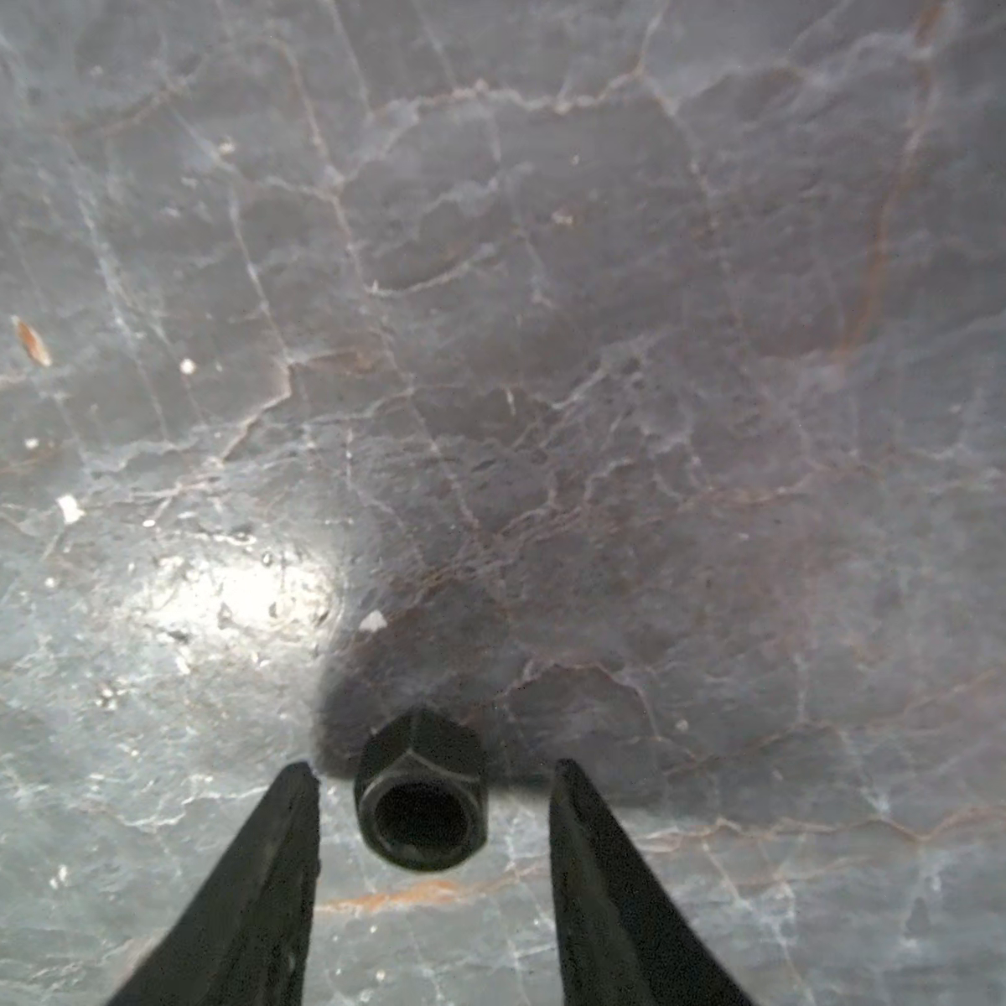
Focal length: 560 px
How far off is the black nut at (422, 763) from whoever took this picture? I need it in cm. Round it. 9 centimetres
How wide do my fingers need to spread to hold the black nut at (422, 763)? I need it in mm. 21 millimetres
